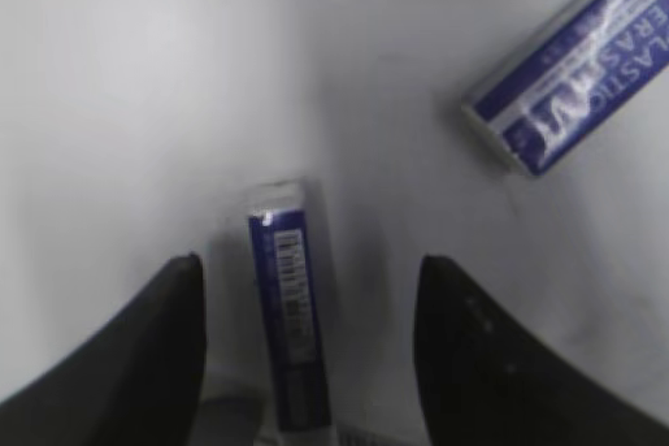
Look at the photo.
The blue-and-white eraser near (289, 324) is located 0.6 cm from the end effector's fingertips.
